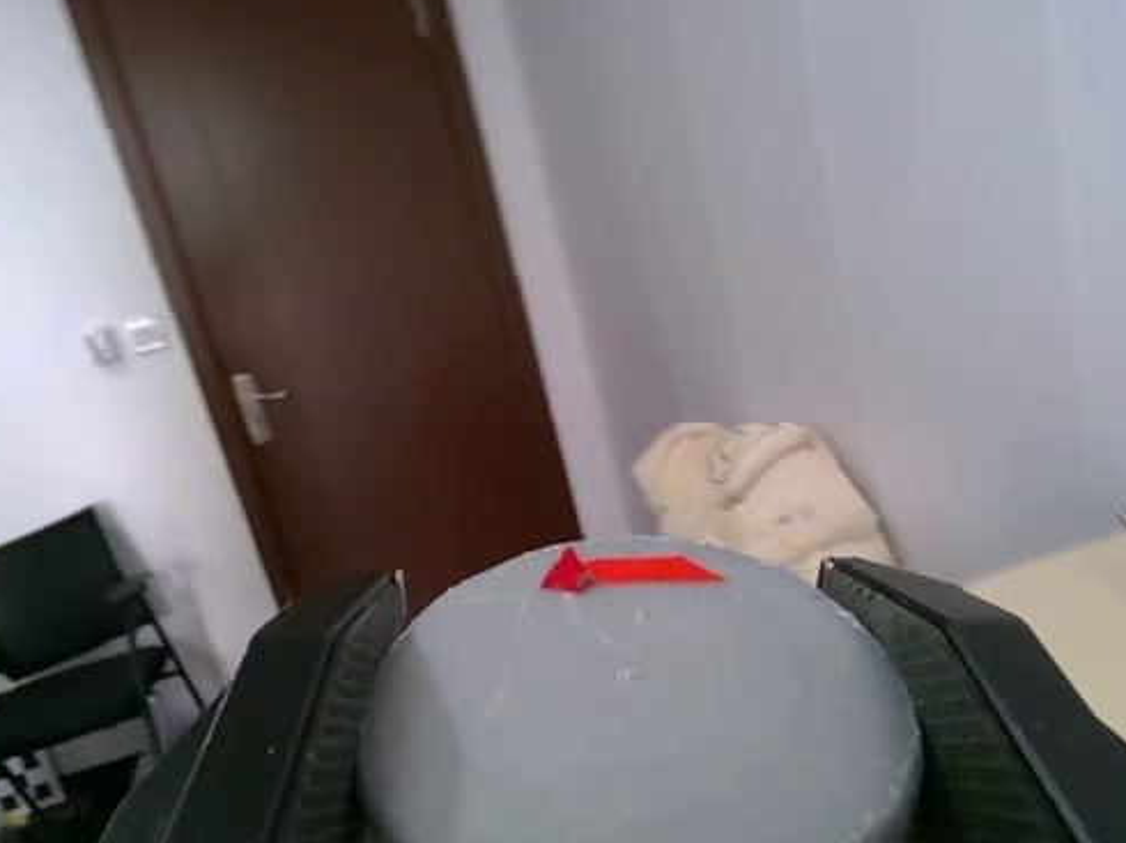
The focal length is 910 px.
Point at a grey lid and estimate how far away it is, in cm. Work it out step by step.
Location: (642, 791)
Opposite edges: (368, 720), (907, 828)
Size in the image = sqrt((907 - 368)^2 + (828 - 720)^2) = 550 px
Actual size: about 4.5 cm
Distance = focal length * actual size / size in the image = 910 * 4.5 / 550 = 7.4 cm
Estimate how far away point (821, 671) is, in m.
0.081
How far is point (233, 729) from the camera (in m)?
0.068
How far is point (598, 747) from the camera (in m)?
0.075
